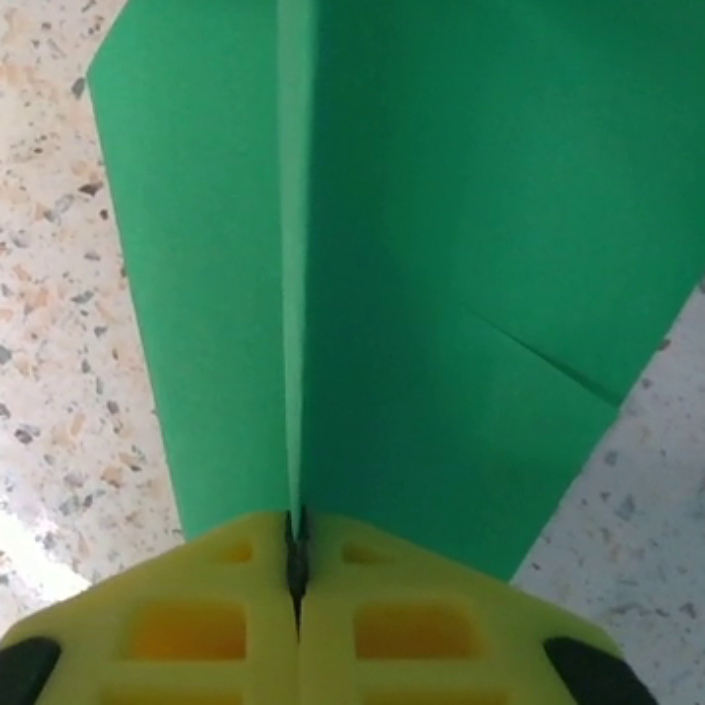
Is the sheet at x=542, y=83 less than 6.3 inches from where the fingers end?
Yes.
